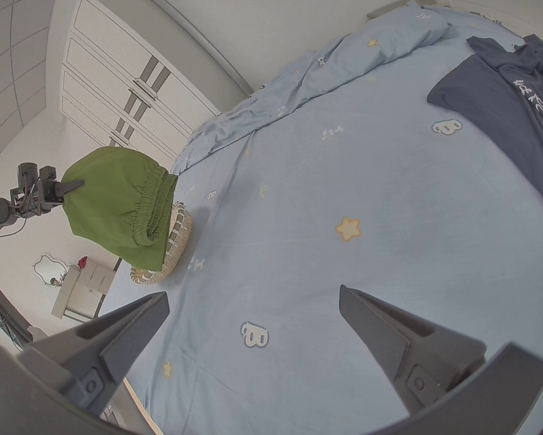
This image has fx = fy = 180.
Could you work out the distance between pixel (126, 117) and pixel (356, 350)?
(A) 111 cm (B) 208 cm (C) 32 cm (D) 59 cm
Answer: (B) 208 cm
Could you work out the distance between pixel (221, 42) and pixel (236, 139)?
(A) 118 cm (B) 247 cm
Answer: (A) 118 cm
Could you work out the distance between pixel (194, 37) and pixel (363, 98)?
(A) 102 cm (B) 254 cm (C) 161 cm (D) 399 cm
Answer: (C) 161 cm
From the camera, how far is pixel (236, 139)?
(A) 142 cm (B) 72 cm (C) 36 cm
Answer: (B) 72 cm
